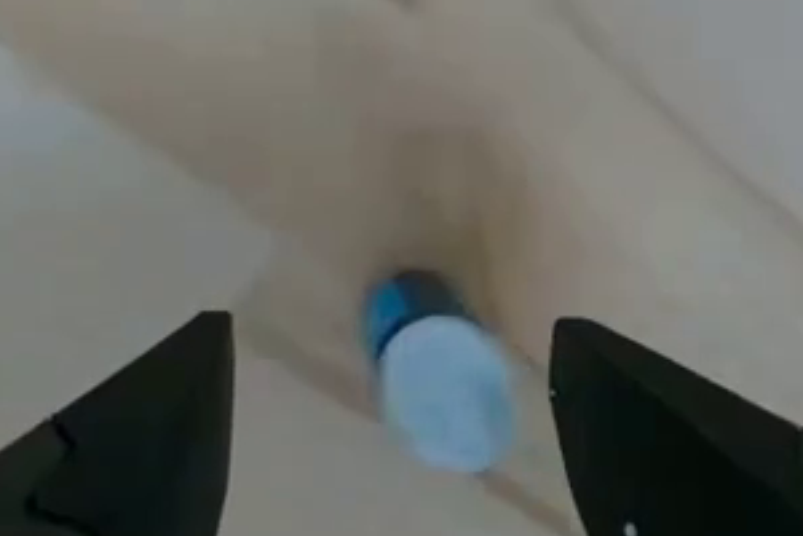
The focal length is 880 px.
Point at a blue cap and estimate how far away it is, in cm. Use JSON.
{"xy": [440, 381], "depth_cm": 12.6}
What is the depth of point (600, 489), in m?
0.091
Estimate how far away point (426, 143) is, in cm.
14.0
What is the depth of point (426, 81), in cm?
13.8
